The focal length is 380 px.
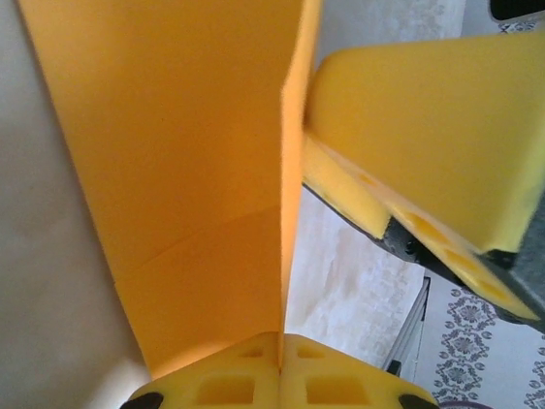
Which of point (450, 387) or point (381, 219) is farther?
point (450, 387)

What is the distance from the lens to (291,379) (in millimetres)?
68

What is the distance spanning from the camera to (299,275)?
0.552ft

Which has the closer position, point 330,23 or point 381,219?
point 381,219

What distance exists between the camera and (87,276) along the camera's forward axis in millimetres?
78

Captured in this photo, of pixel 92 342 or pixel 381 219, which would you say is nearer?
pixel 92 342

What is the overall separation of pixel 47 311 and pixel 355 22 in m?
0.168

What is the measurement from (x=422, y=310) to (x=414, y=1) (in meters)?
0.483

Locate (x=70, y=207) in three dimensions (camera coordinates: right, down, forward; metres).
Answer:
(-0.038, 0.001, 0.072)

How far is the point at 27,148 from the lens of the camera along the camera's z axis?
6.4 centimetres

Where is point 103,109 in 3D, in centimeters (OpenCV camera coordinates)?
(-3.0, -1.7, 6.9)

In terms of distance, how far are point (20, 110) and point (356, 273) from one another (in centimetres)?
21.4

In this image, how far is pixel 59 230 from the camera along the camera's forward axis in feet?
0.233

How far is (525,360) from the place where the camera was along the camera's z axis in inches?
22.44

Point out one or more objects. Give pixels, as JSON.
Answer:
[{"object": "paper", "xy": [187, 164]}]

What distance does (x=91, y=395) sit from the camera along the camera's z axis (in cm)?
8.3

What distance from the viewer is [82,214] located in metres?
0.075

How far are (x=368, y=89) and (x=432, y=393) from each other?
0.742m
